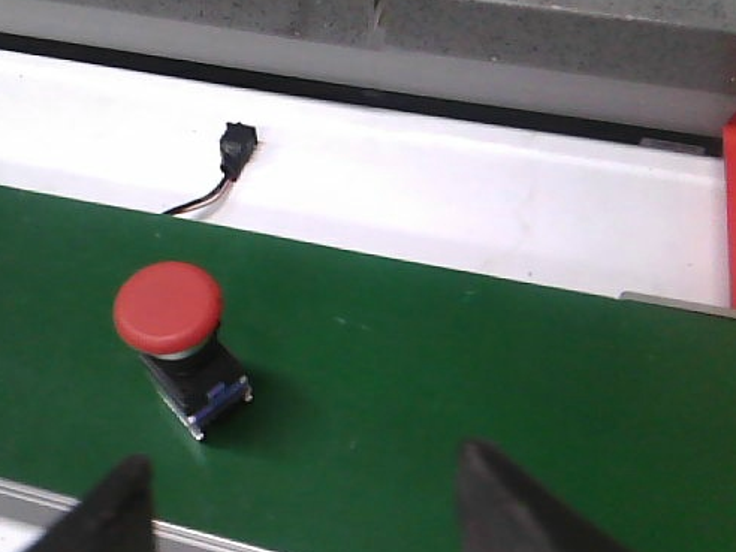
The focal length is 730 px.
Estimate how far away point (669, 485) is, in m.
0.285
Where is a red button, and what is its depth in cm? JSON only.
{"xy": [168, 307], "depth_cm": 24.9}
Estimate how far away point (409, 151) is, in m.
0.481
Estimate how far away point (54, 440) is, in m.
0.311
